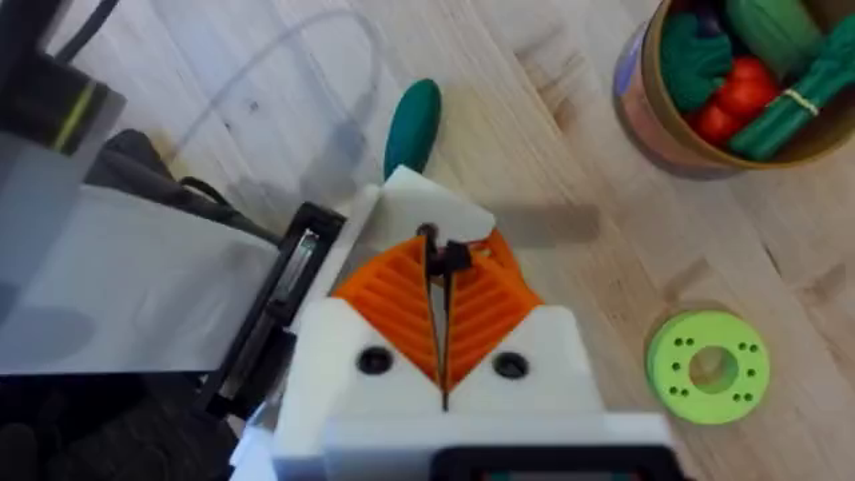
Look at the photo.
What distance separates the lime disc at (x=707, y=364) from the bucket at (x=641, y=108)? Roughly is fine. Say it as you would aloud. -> Two hundred fourteen millimetres
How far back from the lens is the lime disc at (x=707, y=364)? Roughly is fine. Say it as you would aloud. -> Three hundred ninety-two millimetres
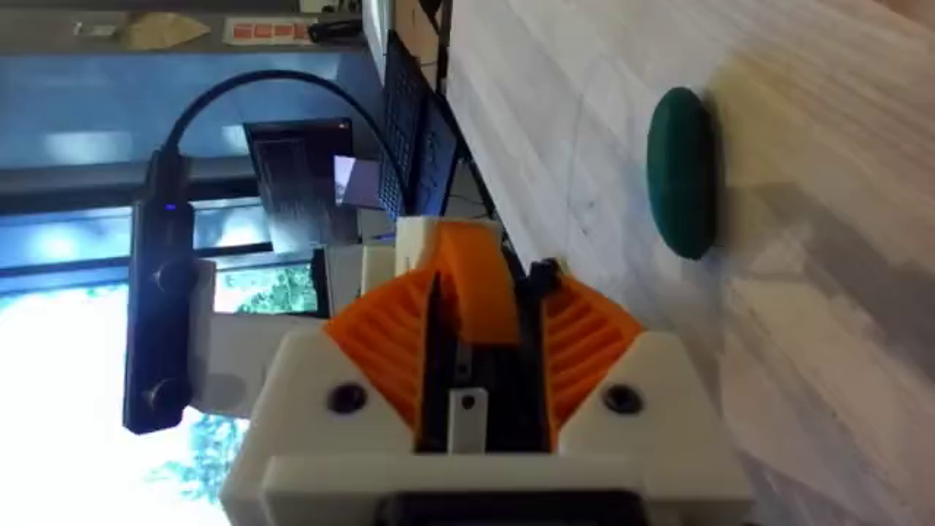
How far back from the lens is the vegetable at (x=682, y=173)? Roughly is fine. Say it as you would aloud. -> Two hundred seventy-five millimetres
